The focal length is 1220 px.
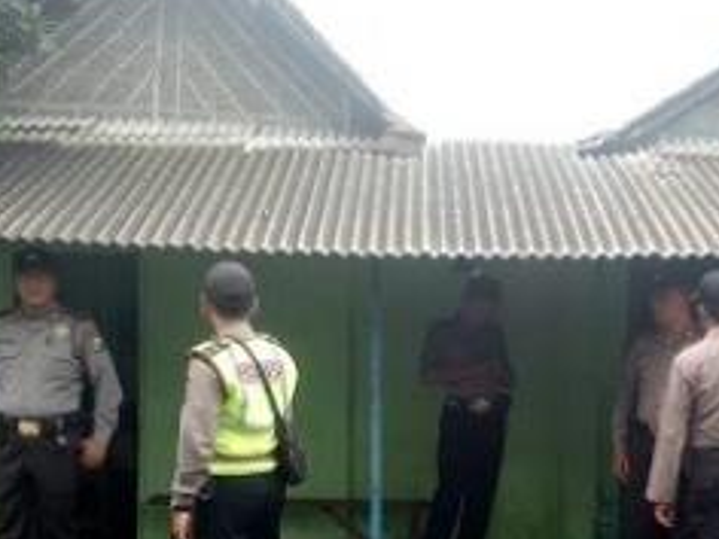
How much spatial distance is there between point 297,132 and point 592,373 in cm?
266

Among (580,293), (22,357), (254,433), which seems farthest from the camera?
(580,293)

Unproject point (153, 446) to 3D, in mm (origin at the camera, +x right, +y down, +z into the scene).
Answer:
(-1351, 1185, 8462)

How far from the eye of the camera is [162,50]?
882cm

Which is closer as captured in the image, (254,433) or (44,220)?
(254,433)

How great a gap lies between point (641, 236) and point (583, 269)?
1.66 metres

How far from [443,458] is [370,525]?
63 centimetres

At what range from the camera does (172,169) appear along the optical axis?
793cm

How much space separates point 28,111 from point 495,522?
4.23m

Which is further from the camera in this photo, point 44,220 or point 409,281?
point 409,281

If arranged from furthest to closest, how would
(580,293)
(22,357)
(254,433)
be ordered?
(580,293) → (22,357) → (254,433)

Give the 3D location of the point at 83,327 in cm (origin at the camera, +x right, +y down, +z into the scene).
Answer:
(-147, 31, 691)

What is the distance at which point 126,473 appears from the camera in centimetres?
896

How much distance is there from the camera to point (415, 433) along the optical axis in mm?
8345

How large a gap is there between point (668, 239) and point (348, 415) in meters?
2.82

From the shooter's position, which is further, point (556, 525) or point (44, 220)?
point (556, 525)

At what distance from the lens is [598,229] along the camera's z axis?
6.75 meters

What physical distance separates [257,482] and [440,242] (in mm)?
1750

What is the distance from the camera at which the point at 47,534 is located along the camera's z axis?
6906mm

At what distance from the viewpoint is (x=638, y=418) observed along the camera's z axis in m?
6.93

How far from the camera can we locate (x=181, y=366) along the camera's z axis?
8.42 metres

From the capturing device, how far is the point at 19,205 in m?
7.03

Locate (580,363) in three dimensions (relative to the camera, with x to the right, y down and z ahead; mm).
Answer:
(1519, 649, 8286)
